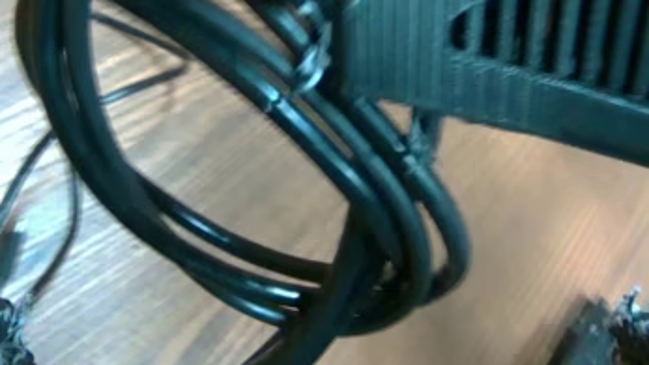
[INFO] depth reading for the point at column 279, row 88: 3.3 inches
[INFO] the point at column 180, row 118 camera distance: 15.6 inches
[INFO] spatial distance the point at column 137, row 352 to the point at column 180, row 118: 5.7 inches
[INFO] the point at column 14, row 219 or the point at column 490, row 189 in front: the point at column 14, row 219
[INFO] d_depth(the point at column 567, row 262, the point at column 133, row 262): 6.6 inches
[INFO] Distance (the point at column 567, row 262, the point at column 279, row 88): 19.8 inches
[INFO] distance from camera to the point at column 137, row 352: 13.9 inches
